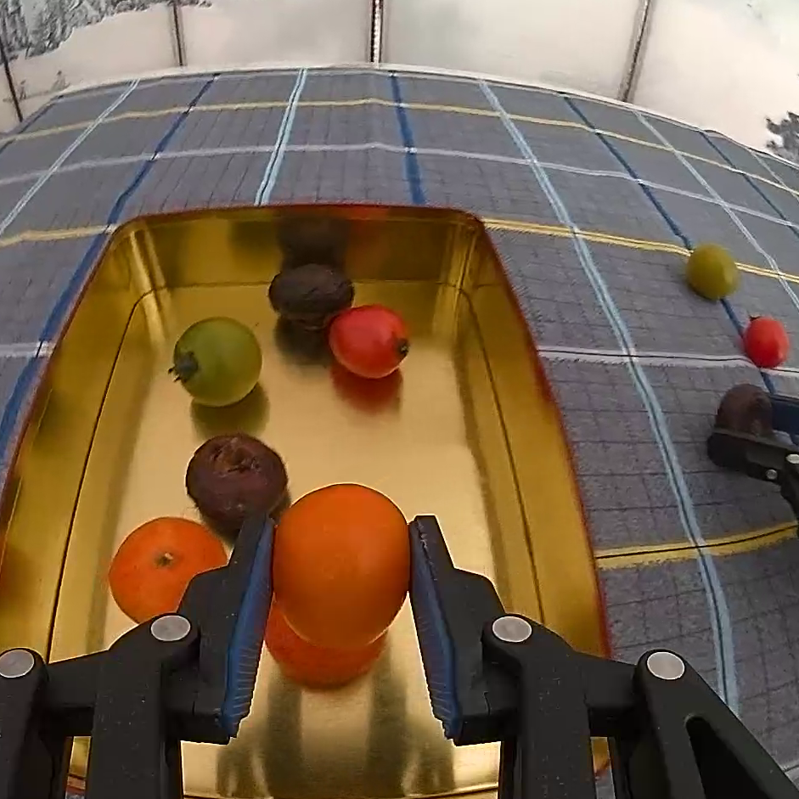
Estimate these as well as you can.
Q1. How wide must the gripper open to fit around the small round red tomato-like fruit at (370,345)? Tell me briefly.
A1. The small round red tomato-like fruit at (370,345): about 3.1cm.

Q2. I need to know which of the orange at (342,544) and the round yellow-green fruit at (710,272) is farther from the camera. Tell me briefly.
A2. The round yellow-green fruit is deeper.

